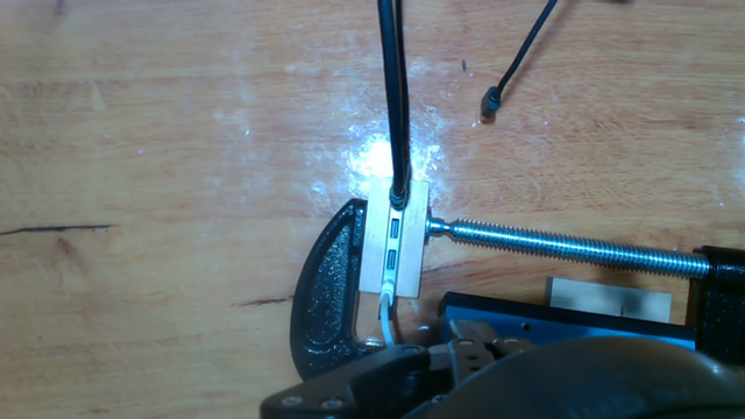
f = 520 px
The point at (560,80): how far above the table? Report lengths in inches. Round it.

0in

